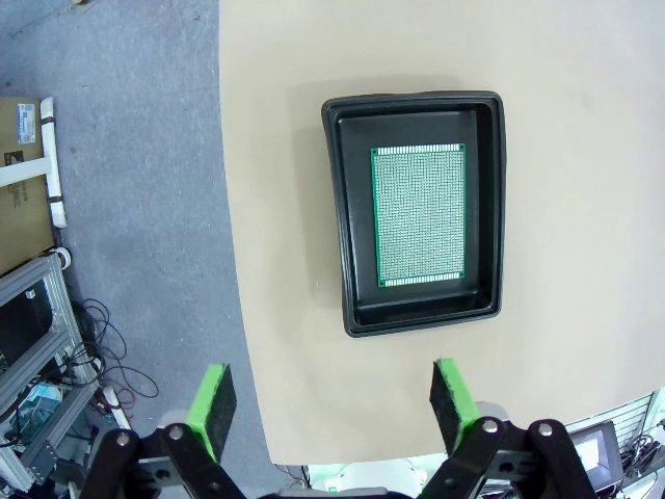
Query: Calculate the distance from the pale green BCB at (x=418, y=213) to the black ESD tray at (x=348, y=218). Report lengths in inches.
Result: approximately 2.4 in
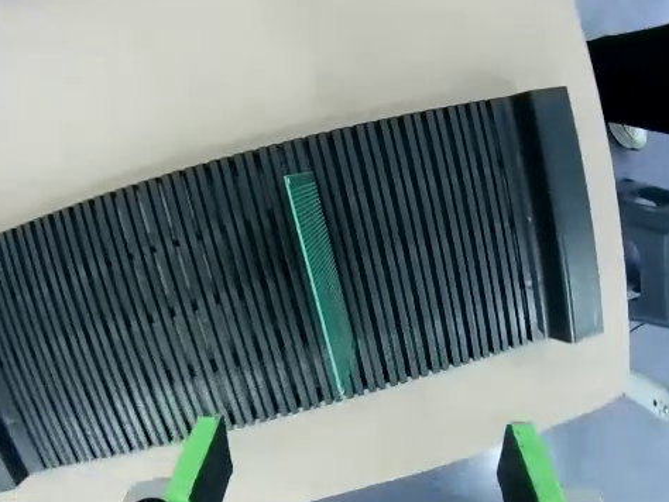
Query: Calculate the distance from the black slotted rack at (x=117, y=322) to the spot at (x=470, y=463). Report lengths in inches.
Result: approximately 53.8 in
